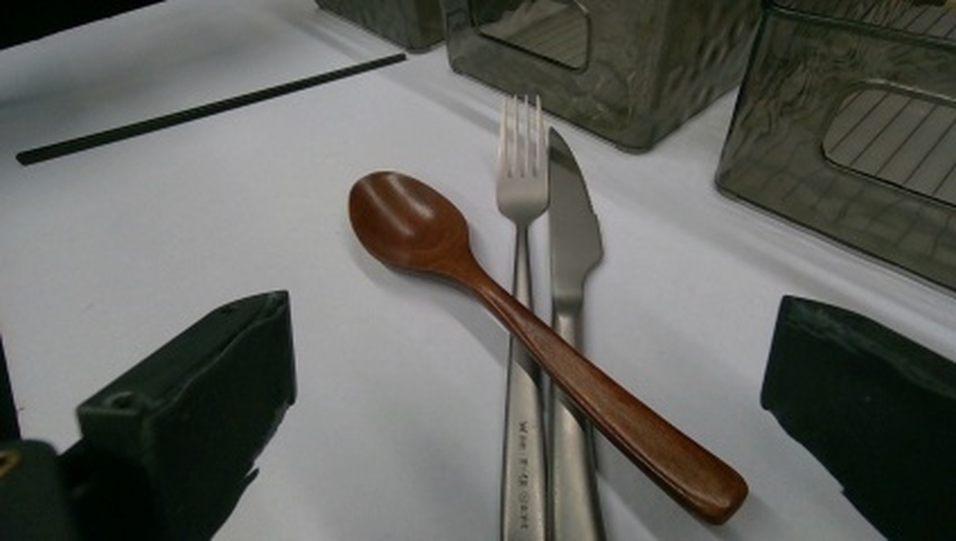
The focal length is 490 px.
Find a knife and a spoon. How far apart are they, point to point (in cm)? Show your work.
Knife: at (571, 208), depth ≈ 21.1 cm
Spoon: at (409, 226), depth ≈ 19.3 cm
Gap across the image ≈ 6.8 cm
Depth gap = 21.1 - 19.3 = 1.8 cm
Total distance = sqrt(gap across the image^2 + depth gap^2) = sqrt(6.8^2 + 1.8^2) = 7.0 cm
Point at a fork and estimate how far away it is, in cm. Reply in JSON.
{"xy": [521, 167], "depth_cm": 23.6}
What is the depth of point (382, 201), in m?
0.201
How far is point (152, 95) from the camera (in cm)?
33.9
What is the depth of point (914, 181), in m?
0.203
